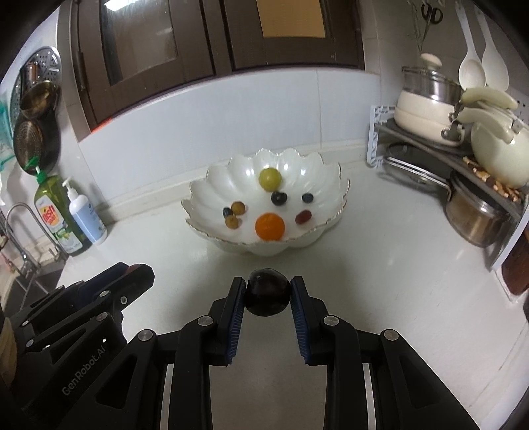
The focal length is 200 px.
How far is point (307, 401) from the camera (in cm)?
15.1
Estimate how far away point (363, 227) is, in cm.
32.4
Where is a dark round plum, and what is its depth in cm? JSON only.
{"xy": [267, 296], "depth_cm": 10.7}
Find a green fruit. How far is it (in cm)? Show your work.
Pixel: (268, 176)
Edges: (270, 167), (270, 191)
Apparent span = 191 - 167 = 24 px
Physical span: about 4.9 cm
Depth = focal length * physical span / apparent span = 200 * 4.9 / 24 = 40.8 cm
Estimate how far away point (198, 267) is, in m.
0.309
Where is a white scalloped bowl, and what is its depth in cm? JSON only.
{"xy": [226, 184], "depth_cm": 42.5}
